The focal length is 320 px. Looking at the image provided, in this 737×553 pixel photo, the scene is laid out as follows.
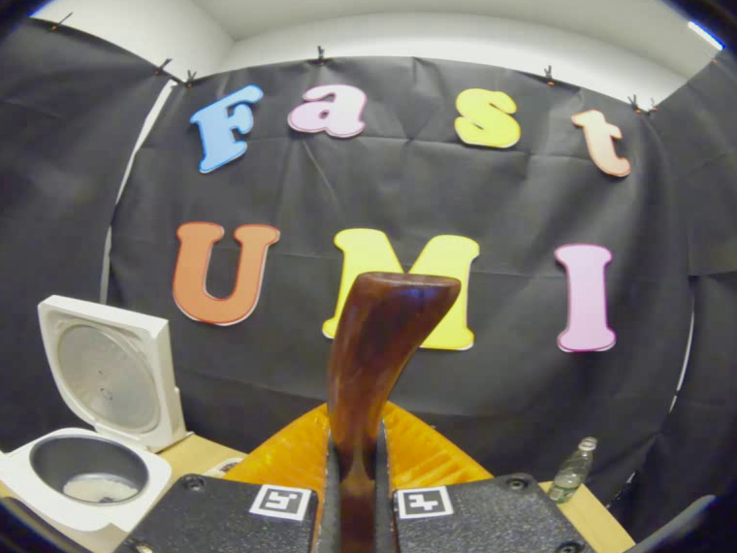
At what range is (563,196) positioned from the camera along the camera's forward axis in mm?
667

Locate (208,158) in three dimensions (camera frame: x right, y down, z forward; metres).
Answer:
(-0.470, -0.402, 0.775)

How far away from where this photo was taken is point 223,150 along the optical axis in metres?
0.776

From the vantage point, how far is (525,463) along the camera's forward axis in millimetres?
574

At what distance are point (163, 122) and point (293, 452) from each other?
119.7cm

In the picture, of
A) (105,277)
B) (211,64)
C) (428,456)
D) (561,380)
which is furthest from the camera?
(211,64)

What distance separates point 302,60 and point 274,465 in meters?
1.170

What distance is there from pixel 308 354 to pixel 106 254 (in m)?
0.720

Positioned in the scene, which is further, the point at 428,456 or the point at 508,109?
the point at 508,109

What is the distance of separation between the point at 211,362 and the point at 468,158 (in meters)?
0.874

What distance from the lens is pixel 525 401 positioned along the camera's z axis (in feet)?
1.967

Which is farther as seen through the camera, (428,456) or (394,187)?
(394,187)

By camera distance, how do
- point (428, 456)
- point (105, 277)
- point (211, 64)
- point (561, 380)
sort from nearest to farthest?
1. point (428, 456)
2. point (561, 380)
3. point (105, 277)
4. point (211, 64)

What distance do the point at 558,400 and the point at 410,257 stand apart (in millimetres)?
540

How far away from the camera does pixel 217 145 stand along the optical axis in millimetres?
778

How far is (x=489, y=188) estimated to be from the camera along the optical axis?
0.706 m

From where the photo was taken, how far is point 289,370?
673 millimetres

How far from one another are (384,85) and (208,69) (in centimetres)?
75.4

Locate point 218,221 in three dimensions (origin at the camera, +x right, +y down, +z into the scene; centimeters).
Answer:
(-39.7, -16.8, 74.8)

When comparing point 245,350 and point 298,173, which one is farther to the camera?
point 298,173

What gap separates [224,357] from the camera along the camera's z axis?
2.223 feet

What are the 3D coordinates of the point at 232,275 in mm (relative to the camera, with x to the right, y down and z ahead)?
(-338, -5, 721)

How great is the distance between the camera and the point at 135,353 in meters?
0.272
